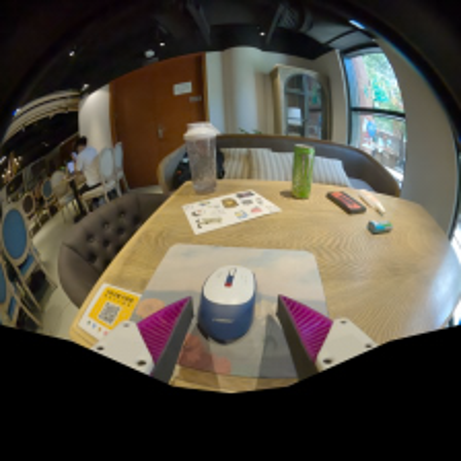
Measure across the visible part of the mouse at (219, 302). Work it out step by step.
Actual span ≈ 6.1 cm
Edge pixels: (199, 300), (255, 307)
Span in the image = √((255 − 199)² + (307 − 300)²) = 56 px
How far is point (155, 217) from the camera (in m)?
0.44
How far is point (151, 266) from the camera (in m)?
0.29
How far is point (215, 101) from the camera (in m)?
2.33
